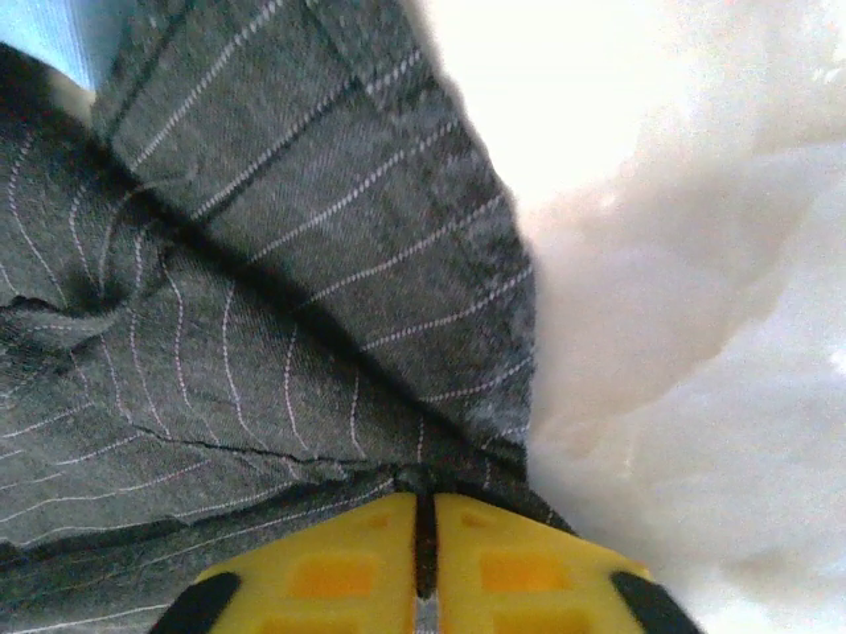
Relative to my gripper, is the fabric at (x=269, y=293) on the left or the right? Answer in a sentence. To line up with the fabric at (x=269, y=293), the gripper must shift left.
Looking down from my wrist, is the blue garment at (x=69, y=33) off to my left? yes
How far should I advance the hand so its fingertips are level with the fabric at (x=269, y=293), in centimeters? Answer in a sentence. The forward offset of the fabric at (x=269, y=293) from the gripper's fingertips along the approach axis is 2.0cm.
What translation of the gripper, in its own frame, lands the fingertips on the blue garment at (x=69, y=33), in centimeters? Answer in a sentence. In the gripper's own frame, the offset from the fingertips to the blue garment at (x=69, y=33) is 4.8cm to the left, 7.7cm up and 1.1cm forward.
